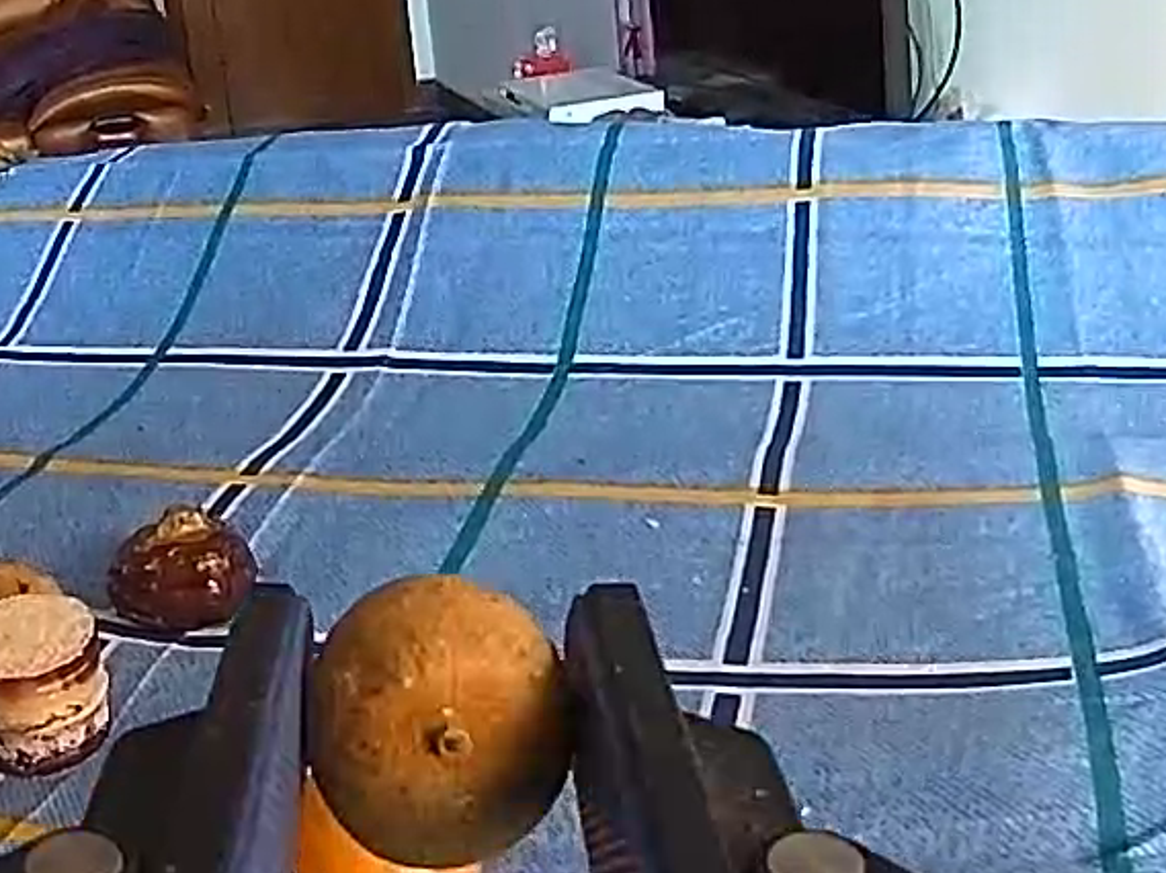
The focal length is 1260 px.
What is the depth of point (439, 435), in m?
0.395
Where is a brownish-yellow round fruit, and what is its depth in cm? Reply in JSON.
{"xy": [437, 718], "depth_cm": 10.5}
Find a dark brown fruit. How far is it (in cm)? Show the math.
Location: (183, 568)
Endpoints: (142, 626), (222, 519)
Apparent span = sqrt((222 - 142)**2 + (626 - 519)**2) = 134 px
Real span ~ 3.4 cm
Distance = focal length * real span / apparent span = 1260 * 3.4 / 134 = 32.0 cm
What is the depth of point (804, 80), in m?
1.785
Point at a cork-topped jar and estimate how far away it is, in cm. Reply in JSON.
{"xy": [25, 681], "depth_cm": 24.9}
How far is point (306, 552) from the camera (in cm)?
33.6
